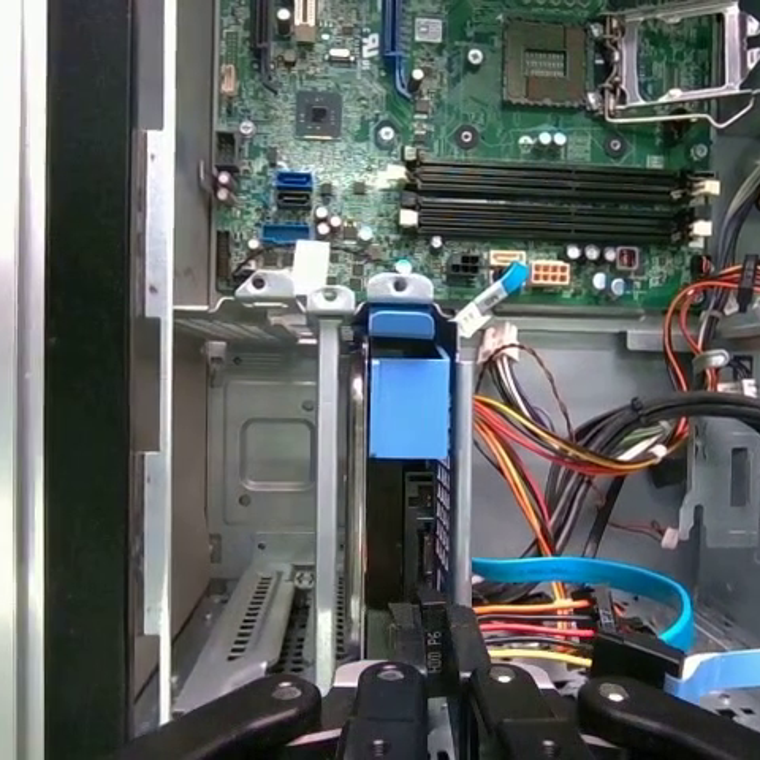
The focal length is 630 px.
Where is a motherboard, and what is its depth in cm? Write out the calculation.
Location: (429, 138)
Edge pixels: (216, 143), (710, 156)
Span in pixels = √((710 - 216)² + (156 - 143)²) = 494 px
Real span ≈ 24.4 cm
Distance from the camera = focal length · real span / span in pixels = 630 · 24.4 / 494 = 31.1 cm
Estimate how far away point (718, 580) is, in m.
0.31
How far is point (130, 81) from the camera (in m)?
0.14
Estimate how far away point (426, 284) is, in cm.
16.1
